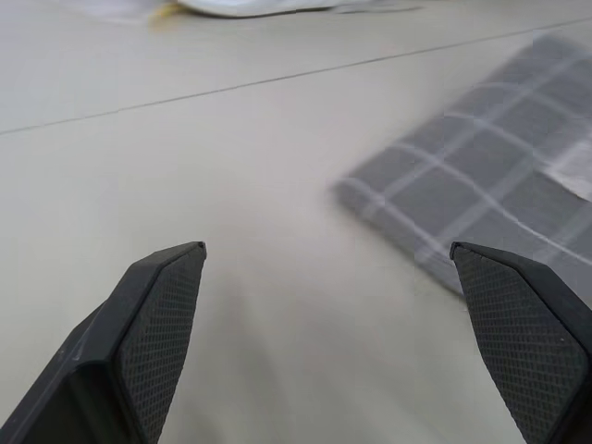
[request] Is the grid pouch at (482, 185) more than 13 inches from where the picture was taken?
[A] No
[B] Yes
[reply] A
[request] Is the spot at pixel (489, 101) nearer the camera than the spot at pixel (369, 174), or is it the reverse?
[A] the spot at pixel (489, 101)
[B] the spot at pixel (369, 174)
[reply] B
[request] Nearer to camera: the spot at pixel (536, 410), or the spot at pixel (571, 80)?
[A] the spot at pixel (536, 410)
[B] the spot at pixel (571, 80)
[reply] A
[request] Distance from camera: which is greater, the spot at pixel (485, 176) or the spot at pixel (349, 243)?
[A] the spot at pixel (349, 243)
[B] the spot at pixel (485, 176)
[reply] B
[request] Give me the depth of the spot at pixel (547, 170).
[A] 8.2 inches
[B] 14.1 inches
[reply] A
